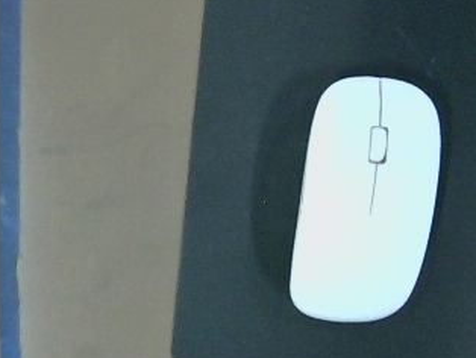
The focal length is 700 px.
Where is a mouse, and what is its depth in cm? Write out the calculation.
Pixel: (370, 179)
Endpoints: (350, 322), (384, 77)
Size in pixels = sqrt((384 - 350)^2 + (322 - 77)^2) = 247 px
True size ≈ 11.0 cm
Distance from the camera = focal length * true size / size in pixels = 700 * 11.0 / 247 = 31.2 cm
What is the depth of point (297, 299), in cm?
31.4
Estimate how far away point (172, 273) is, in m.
0.324
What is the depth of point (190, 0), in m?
0.291
